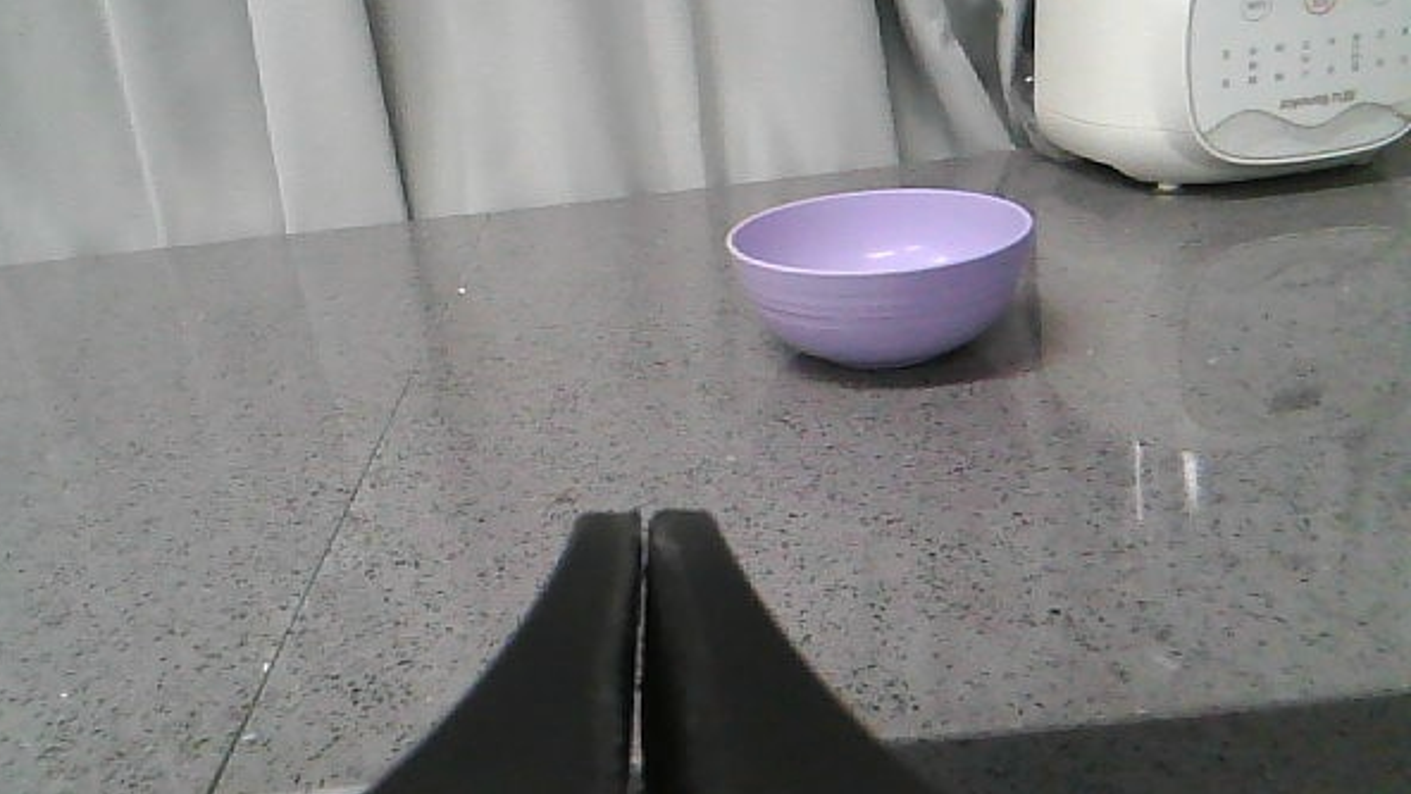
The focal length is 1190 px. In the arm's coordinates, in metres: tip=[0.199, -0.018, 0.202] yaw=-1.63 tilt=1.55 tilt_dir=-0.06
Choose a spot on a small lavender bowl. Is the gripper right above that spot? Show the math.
Small lavender bowl: at (873, 280)
Going straight down, the gripper lands: below the picture
Error right in the picture ≈ 0.088 m
Error up in the picture ≈ 0.341 m
Picture right, in the arm's axes = (cos(yaw), sin(yaw)) = (cos(-1.63), sin(-1.63)) = (-0.059, -0.998)
Picture up, in the arm's axes = (-sin(yaw), cos(yaw)) = (0.998, -0.059)
Move = error right × picture right + error up × picture up = 0.088 × (-0.059, -0.998) + 0.341 × (0.998, -0.059) = (0.335, -0.108) m
Goal = tip + move = (0.199, -0.018) + (0.335, -0.108) = (0.534, -0.126) m
Distance to move = √(0.335² + (-0.108)²) = 0.352 m
Lined up (within 0.02 m)? 0.352 ≥ 0.02, so no
